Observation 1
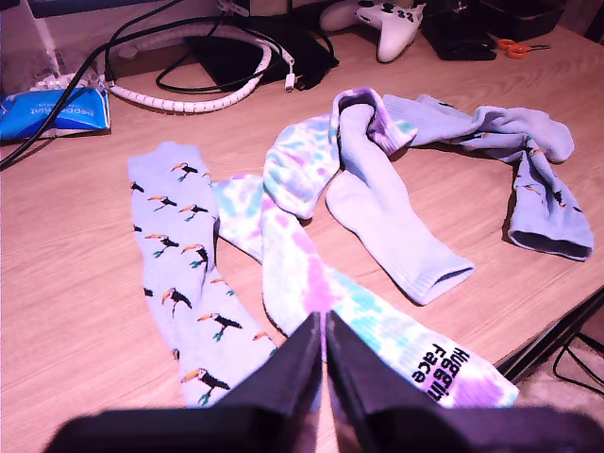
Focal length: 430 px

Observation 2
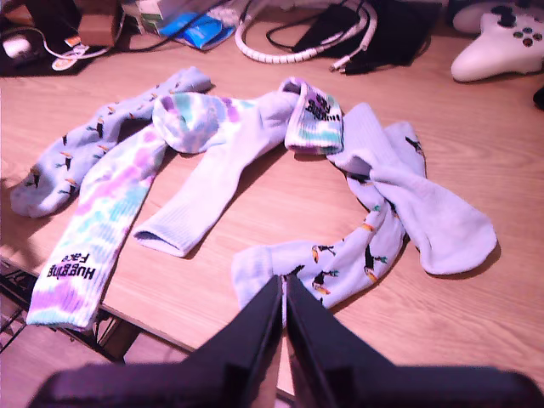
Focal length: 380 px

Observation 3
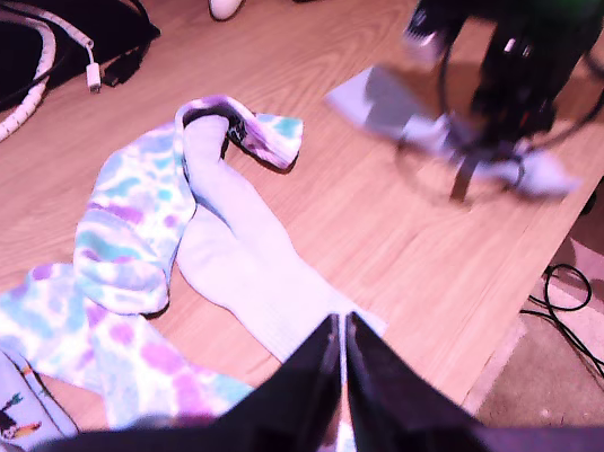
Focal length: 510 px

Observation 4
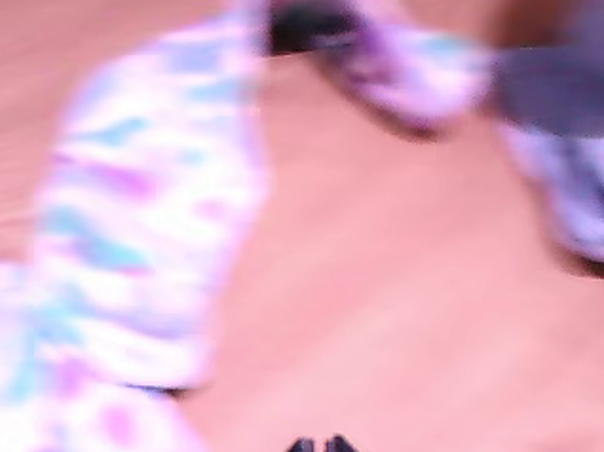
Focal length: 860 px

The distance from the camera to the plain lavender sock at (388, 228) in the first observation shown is 41.0 centimeters.
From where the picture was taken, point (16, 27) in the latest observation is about 38.5 centimeters away.
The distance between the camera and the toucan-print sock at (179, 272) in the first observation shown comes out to 32.7 centimeters.
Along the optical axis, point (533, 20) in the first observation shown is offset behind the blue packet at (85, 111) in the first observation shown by 20.7 centimeters.
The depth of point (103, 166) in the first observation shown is 44.9 centimeters.
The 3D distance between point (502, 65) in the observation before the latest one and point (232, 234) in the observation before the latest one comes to 23.2 centimeters.
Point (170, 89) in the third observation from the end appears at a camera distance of 54.6 centimeters.
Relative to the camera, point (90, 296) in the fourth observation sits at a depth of 23.0 centimeters.
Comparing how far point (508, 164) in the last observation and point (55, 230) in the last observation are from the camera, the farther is point (508, 164) in the last observation.
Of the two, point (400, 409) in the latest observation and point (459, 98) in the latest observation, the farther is point (459, 98) in the latest observation.
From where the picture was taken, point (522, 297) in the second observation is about 29.1 centimeters away.
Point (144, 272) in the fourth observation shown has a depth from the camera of 24.8 centimeters.
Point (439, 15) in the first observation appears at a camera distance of 69.7 centimeters.
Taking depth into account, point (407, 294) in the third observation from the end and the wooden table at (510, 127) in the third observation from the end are 23.2 centimeters apart.
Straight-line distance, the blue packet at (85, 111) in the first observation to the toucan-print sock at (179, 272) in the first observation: 26.8 centimeters.
